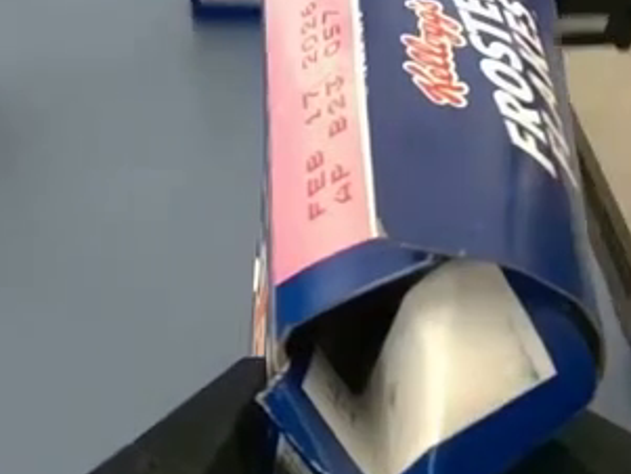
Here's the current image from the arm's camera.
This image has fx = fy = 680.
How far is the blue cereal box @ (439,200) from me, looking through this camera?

7.0 cm.

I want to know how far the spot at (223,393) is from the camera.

9.0 cm.

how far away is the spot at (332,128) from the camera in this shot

7.6 cm.

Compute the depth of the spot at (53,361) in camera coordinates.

22.6 cm.

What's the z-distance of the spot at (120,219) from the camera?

26.4 cm.

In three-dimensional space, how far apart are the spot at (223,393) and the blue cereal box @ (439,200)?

4.0 cm.

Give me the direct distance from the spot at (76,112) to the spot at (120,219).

6.5 cm.

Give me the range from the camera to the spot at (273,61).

8.6 cm.

